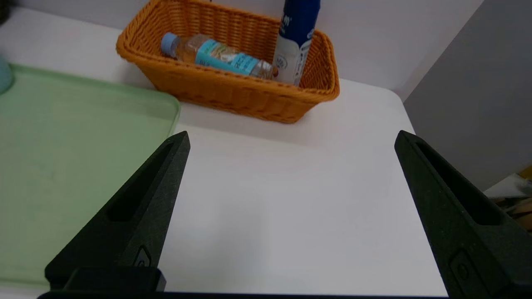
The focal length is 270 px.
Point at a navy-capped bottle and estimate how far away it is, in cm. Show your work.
Location: (289, 54)
Endpoints: (277, 36), (310, 43)
Size in the image = √((310 − 277)² + (43 − 36)²) = 34 px
True size ≈ 4.6 cm
Distance from the camera = focal length × true size ÷ size in the image = 270 × 4.6 ÷ 34 = 36.5 cm
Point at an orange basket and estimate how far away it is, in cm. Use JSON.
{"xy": [268, 100], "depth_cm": 37.3}
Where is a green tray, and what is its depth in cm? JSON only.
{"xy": [85, 127], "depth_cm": 33.9}
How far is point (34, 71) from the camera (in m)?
0.371
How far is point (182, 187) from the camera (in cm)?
31.7
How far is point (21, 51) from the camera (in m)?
0.405
